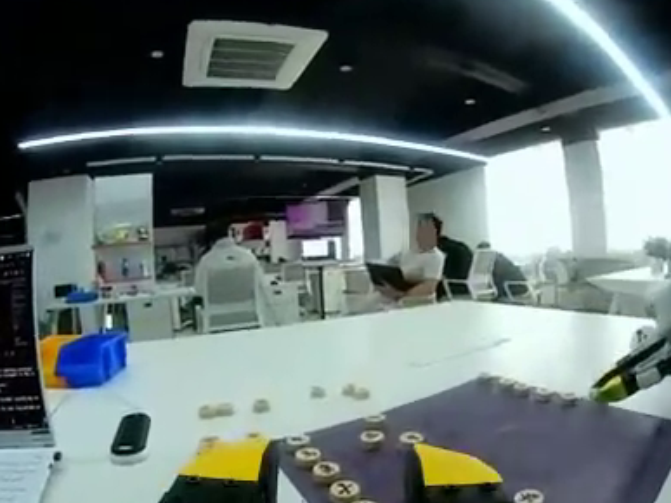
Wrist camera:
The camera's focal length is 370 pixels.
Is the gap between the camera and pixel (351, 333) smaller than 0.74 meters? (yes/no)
no
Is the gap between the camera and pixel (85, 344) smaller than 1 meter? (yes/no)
yes
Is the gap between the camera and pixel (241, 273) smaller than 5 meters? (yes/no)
yes
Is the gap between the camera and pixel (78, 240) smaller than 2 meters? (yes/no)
no
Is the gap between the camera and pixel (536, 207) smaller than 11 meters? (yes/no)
yes
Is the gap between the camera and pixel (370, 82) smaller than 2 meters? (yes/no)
no
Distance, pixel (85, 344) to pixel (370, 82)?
approximately 3.47 meters
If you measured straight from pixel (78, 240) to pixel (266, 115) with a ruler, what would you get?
approximately 3.10 meters
